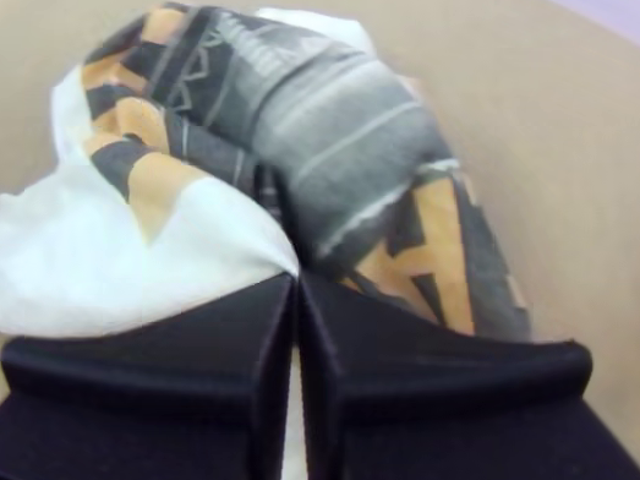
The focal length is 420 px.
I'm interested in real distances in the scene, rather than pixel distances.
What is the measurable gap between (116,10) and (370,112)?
1.147 ft

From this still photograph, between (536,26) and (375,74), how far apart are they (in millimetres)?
263

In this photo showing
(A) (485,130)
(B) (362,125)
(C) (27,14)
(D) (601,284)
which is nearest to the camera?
(B) (362,125)

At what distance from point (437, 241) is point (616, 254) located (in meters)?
0.189

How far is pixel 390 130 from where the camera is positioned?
152 mm

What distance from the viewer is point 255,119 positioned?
0.515 ft

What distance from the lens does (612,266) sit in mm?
243

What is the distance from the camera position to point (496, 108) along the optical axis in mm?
285

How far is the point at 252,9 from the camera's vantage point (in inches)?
12.94

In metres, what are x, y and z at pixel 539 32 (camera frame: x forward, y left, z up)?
(0.305, -0.200, 0.176)

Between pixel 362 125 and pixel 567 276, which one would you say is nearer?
pixel 362 125

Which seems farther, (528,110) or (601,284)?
(528,110)

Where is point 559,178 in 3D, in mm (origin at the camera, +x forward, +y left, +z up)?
(265, -173, 38)

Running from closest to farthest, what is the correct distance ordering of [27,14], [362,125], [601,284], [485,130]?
[362,125] < [601,284] < [485,130] < [27,14]

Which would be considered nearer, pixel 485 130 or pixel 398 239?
pixel 398 239

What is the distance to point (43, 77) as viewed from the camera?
0.325 metres

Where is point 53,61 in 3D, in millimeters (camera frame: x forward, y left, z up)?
(331, 268, 169)

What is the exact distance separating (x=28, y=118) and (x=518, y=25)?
1.510 ft

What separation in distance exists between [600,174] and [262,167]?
257 millimetres

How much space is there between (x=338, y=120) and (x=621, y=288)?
9.28 inches

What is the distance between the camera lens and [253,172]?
0.156 m

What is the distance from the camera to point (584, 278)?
243 mm

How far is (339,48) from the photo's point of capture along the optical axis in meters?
0.159
